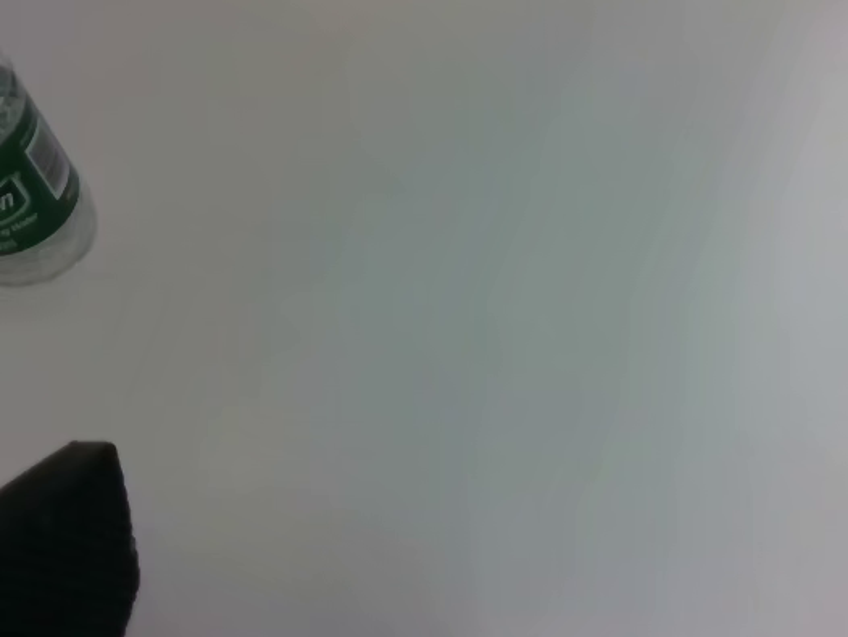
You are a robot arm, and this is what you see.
Input: How far is the bottle at pixel <33, 205> displaced sideways from the gripper fingers?
(A) 8 inches to the left
(B) 8 inches to the right
Output: (A)
Input: Give me the range from the camera to the bottle at pixel <33, 205>.
(A) 25 inches
(B) 15 inches
Output: (B)
